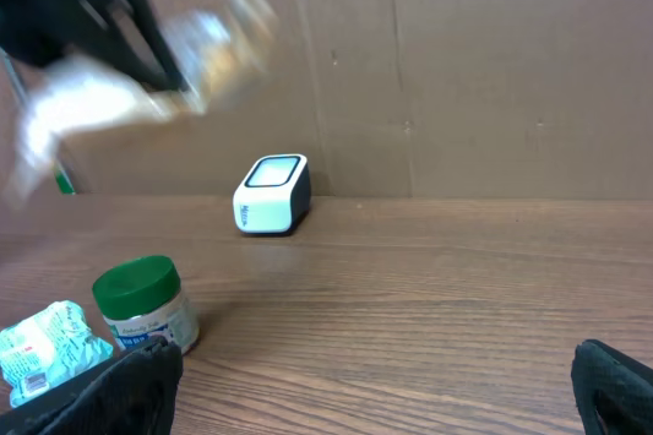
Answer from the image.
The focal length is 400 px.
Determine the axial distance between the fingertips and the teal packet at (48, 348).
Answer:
Around 0.21 metres.
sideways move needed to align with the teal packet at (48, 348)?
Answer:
Left: 0.32 metres.
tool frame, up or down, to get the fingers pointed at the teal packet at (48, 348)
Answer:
Down.
